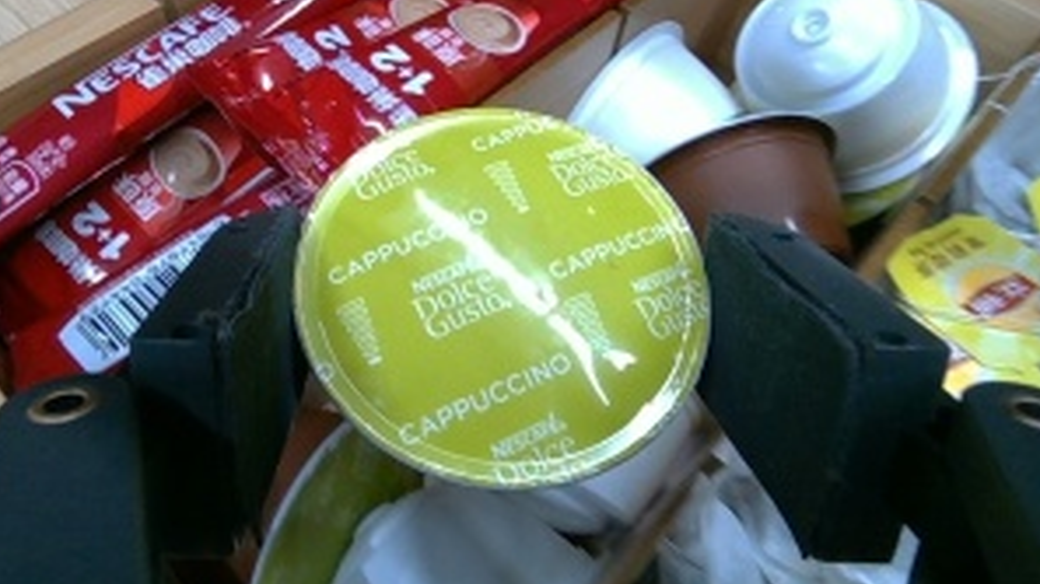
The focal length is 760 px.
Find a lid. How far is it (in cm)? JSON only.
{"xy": [505, 288], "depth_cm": 8.3}
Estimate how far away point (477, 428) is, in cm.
7.6
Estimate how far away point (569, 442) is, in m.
0.076
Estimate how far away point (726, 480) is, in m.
0.117
